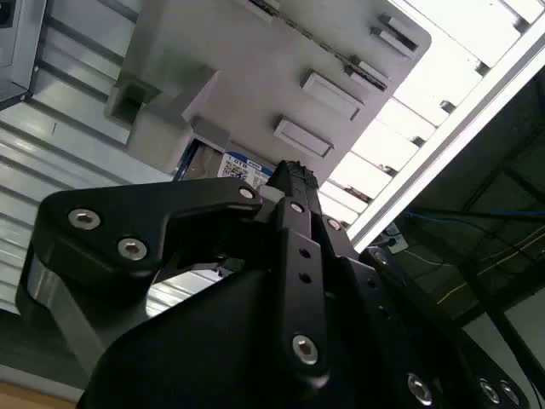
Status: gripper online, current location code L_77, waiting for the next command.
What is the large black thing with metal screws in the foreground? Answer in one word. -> Gripper
Judging by depth only, is the surface at 495,314 nearer to the viewer than the surface at 342,79? -> No.
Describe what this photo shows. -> A black mechanical gripper with metal screws reaches toward a grey panel that has raised slots and tabs. Behind the panel is a ribbed, silvery surface that is very bright on one side. Dark space with some thin cables can be seen off to the right.
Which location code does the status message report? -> L_77
What depth would a depth sensor at the camera report for the disk label @ 242,166 in mm? -> 299 millimetres.
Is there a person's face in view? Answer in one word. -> No
